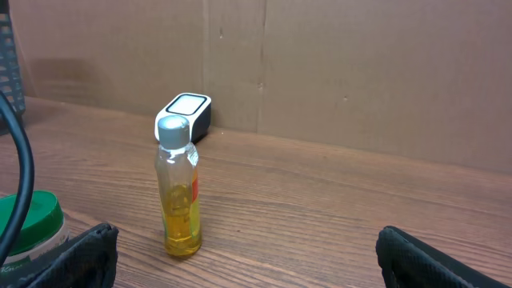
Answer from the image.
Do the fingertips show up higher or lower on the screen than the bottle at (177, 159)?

lower

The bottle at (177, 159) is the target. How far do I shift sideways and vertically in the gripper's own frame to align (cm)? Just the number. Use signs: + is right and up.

-7.9, -5.4

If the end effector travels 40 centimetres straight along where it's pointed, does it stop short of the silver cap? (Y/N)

N

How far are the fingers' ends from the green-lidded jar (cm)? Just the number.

24.2

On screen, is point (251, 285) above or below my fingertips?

below

